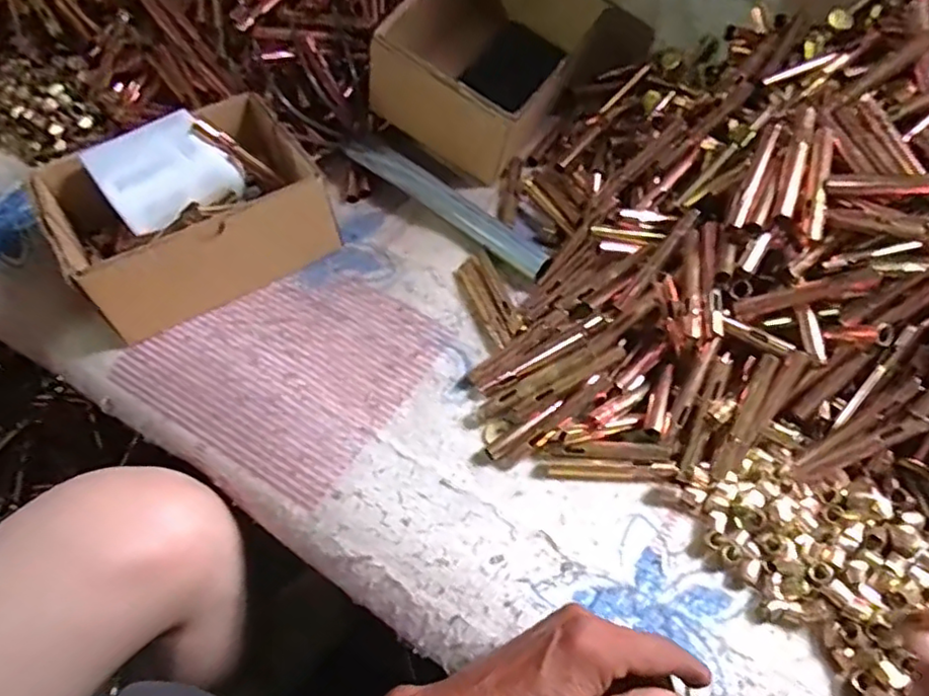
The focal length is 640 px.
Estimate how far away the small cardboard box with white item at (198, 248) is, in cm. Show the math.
Edges: (60, 270), (311, 160)
Actual span ≈ 20.9 cm
Apparent span = √((311 − 60)² + (270 − 160)²) = 274 px
Distance from the camera = focal length × actual span / apparent span = 640 × 20.9 / 274 = 48.8 cm
